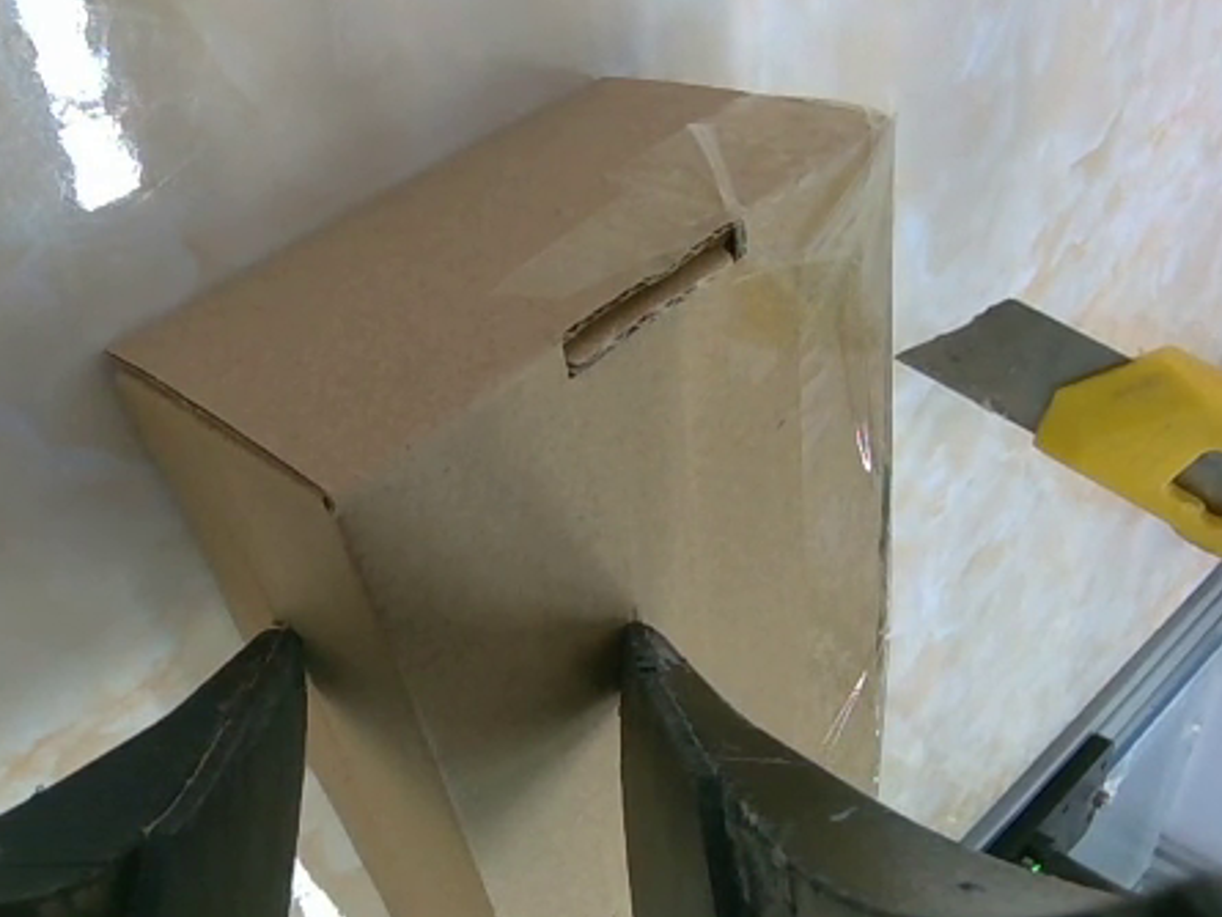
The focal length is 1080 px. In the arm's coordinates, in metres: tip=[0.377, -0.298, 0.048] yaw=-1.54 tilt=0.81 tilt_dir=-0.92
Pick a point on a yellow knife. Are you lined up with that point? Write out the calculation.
Yellow knife: at (1182, 437)
Where the gripper would land, going straight down: (460, 658)
Gap right in the image: about 0.075 m
Gap up in the image: about 0.031 m
Image right, in the arm's axes = (cos(yaw), sin(yaw)) = (cos(-1.54), sin(-1.54)) = (0.031, -1.000)
Image up, in the arm's axes = (-sin(yaw), cos(yaw)) = (1.000, 0.031)
Move = gap right * image right + gap up * image up = 0.075 * (0.031, -1.000) + 0.031 * (1.000, 0.031) = (0.033, -0.074) m
New position = tip + move = (0.377, -0.298) + (0.033, -0.074) = (0.410, -0.372) m
Length of the move = sqrt(0.033^2 + (-0.074)^2) = 0.081 m
Lined up (within 0.02 m)? 0.081 >= 0.02, so no
